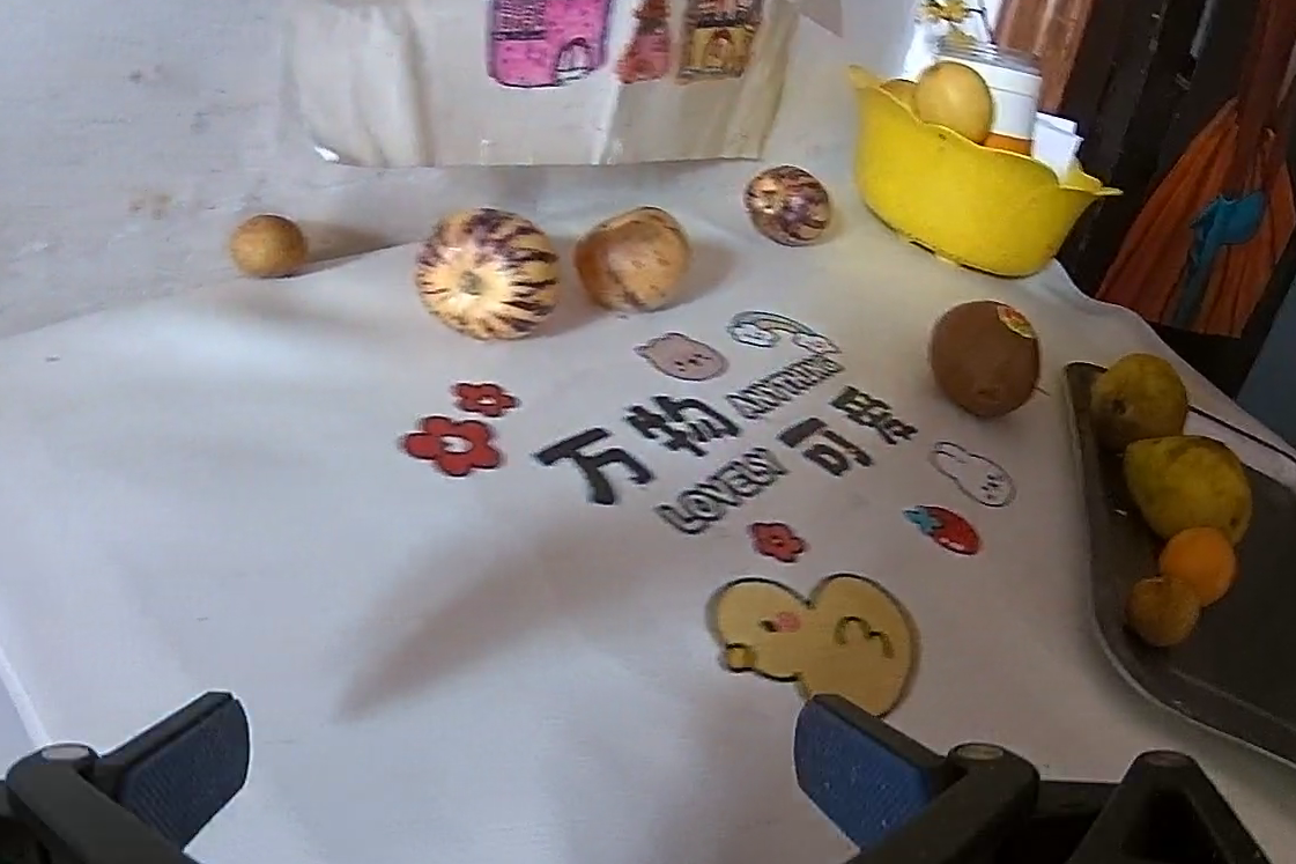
Along the camera's depth axis, is the yellow bowl at (991,211) farther or closer than the small round fruit at (266,246)?
a: closer
b: farther

b

Would the tan striped fruit at (484,263) be too wide for fingers opened to 0.11 m?
a: Yes
b: No

b

Horizontally in the image, is the yellow bowl at (991,211) on the left or the right of the small round fruit at (266,246)?
a: left
b: right

b

I need the small round fruit at (266,246) at the tan striped fruit at (484,263). Do I move it left or right in the picture?
a: right
b: left

a

From the camera's point of view, does the yellow bowl at (991,211) need to move closer or farther to get to the tan striped fruit at (484,263)?
a: farther
b: closer

b

